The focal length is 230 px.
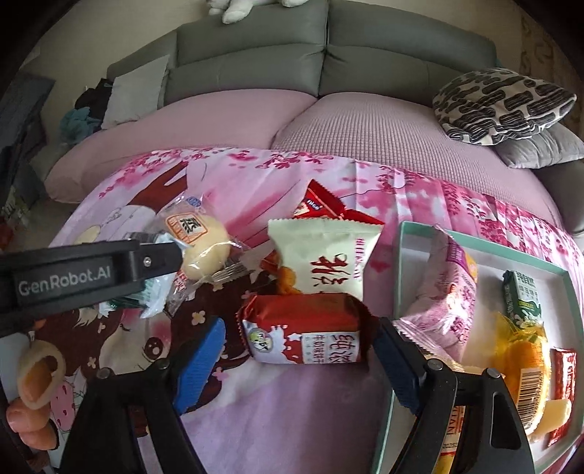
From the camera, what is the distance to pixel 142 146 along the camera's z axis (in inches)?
17.10

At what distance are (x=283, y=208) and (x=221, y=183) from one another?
0.09m

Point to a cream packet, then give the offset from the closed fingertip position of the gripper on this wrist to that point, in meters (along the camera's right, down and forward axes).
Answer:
(325, 263), offset (0.015, -0.033, -0.007)

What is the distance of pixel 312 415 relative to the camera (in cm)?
11.6

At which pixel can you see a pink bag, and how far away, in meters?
(449, 292), 0.112 meters

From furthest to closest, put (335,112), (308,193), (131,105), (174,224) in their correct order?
(131,105) → (335,112) → (308,193) → (174,224)

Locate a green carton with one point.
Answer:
[522,295]

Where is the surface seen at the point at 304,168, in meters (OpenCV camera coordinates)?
(0.011, -0.112, 0.270)

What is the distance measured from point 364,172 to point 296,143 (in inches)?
6.14

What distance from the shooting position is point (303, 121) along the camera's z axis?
418 millimetres

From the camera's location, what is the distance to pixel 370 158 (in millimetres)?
310

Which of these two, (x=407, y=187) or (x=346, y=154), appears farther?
(x=346, y=154)

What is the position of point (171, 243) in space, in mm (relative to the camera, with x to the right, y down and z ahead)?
(-75, -9, 120)

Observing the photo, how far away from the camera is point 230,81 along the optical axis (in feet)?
2.24

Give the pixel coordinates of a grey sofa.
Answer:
(292,73)

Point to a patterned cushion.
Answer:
(500, 102)

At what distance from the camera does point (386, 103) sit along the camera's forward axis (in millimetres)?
502

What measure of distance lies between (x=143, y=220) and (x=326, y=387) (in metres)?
0.25

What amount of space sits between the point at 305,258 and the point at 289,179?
6.42 inches

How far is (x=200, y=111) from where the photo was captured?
53.2 centimetres

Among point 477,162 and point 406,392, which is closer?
point 406,392

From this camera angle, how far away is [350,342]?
4.47 inches

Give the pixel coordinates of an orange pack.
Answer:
[526, 361]
